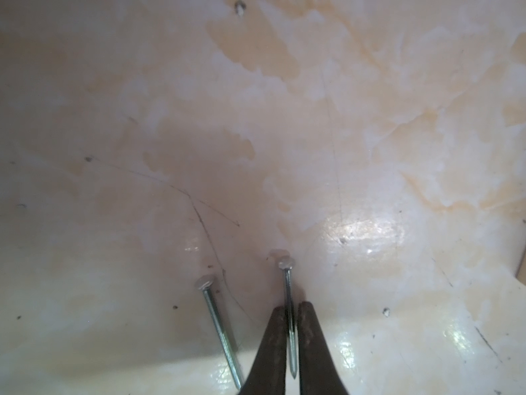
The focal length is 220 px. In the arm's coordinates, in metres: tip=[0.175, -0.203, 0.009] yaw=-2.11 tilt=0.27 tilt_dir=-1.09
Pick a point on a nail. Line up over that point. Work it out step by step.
Nail: at (288, 289)
Spot straight below the gripper: (289, 316)
Offset right in the image: about 0.000 m
Offset up in the image: about 0.014 m
Image right, in the arm's axes = (cos(yaw), sin(yaw)) = (cos(-2.11), sin(-2.11)) = (-0.513, -0.858)
Image up, in the arm's axes = (-sin(yaw), cos(yaw)) = (0.858, -0.513)
Move = offset right * image right + offset up * image up = 0.000 * (-0.513, -0.858) + 0.014 * (0.858, -0.513) = (0.012, -0.007) m
New position = tip + move = (0.175, -0.203) + (0.012, -0.007) = (0.187, -0.210) m
Length of the move = sqrt(0.012^2 + (-0.007)^2) = 0.014 m
Already lined up (within 0.02 m)? 0.014 < 0.02, so yes
